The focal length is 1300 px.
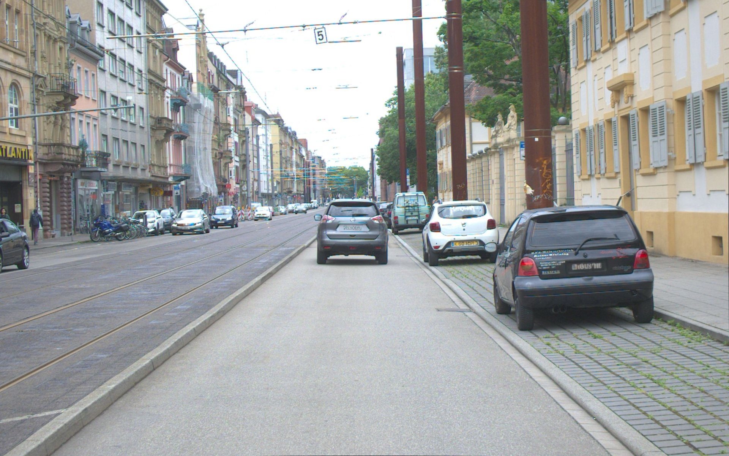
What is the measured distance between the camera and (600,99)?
36348mm

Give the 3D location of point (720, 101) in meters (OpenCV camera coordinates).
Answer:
(6.66, -2.25, 24.15)

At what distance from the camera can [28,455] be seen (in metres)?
7.28

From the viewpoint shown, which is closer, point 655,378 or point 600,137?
point 655,378

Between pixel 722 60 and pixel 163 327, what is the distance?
13.2 meters

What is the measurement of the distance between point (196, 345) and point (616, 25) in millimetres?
21732

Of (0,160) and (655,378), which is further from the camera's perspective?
(0,160)

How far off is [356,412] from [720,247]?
1616 cm

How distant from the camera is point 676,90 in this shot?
26.7 m

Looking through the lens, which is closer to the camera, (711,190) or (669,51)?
(711,190)

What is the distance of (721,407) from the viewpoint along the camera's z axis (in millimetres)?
9216

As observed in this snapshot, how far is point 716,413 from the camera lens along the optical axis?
29.7 feet

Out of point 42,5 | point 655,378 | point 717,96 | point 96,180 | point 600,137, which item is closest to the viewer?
point 655,378

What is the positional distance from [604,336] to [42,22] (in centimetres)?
5746

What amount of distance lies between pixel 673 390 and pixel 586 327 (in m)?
5.26

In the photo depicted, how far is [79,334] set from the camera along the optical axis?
47.8ft

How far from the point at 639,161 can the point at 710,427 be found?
23.2m

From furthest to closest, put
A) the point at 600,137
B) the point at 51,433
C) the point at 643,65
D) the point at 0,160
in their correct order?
the point at 0,160
the point at 600,137
the point at 643,65
the point at 51,433

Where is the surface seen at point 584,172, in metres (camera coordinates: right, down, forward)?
(6.66, -1.52, 39.05)

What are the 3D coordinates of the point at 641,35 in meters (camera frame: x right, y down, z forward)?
(6.35, -4.23, 29.58)

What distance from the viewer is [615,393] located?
401 inches

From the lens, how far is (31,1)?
65.2 metres

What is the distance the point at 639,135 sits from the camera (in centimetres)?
3111
